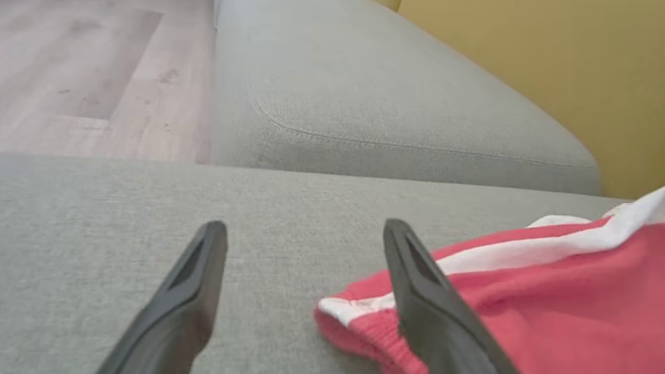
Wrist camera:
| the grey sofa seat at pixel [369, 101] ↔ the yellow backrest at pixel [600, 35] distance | 48.0 centimetres |
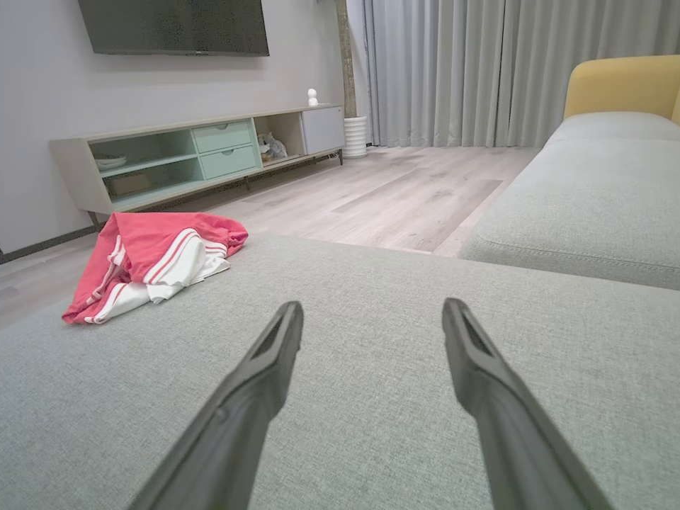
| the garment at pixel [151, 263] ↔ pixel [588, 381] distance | 44.5 centimetres |
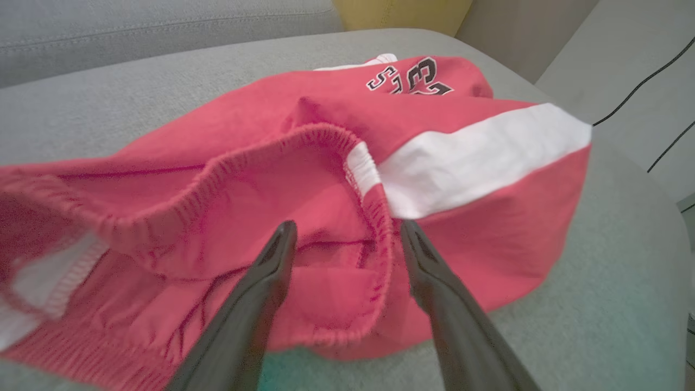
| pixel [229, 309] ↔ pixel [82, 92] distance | 19.7 centimetres |
